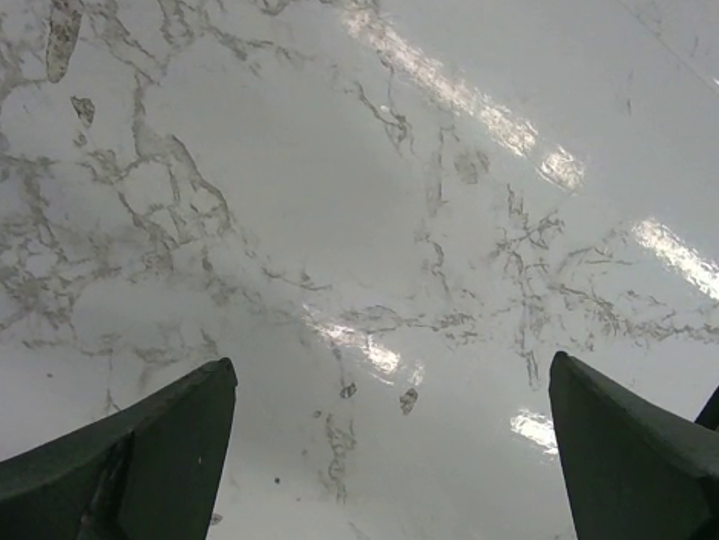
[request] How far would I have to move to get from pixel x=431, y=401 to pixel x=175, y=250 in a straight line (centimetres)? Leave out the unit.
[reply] 11.2
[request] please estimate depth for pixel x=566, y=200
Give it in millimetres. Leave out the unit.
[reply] 229
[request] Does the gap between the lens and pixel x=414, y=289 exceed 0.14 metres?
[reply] Yes
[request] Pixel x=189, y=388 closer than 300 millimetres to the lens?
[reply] Yes
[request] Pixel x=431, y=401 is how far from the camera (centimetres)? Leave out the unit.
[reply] 23.6
